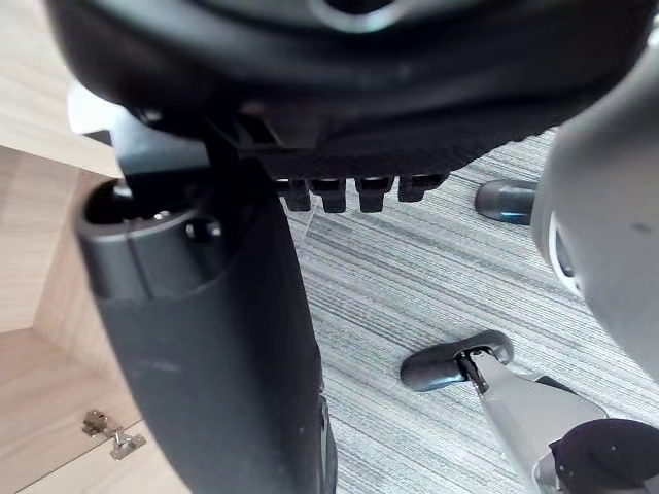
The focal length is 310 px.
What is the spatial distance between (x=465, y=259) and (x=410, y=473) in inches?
15.63

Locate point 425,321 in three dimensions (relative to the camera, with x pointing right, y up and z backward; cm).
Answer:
(15.9, -12.7, -55.6)

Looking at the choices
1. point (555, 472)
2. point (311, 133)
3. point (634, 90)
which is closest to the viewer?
point (311, 133)

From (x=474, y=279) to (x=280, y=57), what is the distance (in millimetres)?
559

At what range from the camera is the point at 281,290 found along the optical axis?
0.210 feet

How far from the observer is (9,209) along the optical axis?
519 mm

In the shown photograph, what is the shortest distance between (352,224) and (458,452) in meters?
0.444

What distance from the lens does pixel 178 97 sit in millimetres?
46

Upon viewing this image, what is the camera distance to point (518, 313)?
0.524 metres

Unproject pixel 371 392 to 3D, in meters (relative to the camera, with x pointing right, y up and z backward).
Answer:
(0.063, -0.262, -0.573)

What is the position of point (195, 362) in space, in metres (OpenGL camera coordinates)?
(-0.025, -0.019, -0.054)

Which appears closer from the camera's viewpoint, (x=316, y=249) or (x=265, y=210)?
(x=265, y=210)

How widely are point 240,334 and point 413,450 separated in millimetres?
626

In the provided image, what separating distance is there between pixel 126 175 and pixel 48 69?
0.272 metres

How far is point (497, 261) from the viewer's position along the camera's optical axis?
20.93 inches

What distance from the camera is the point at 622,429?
0.651 feet

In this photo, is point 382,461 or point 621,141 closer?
point 621,141

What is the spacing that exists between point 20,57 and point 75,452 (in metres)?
0.522

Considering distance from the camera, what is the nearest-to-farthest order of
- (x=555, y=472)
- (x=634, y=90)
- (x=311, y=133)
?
1. (x=311, y=133)
2. (x=634, y=90)
3. (x=555, y=472)

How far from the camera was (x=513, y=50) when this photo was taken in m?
0.045

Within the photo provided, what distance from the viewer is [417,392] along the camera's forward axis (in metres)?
0.558

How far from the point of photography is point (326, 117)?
53 mm
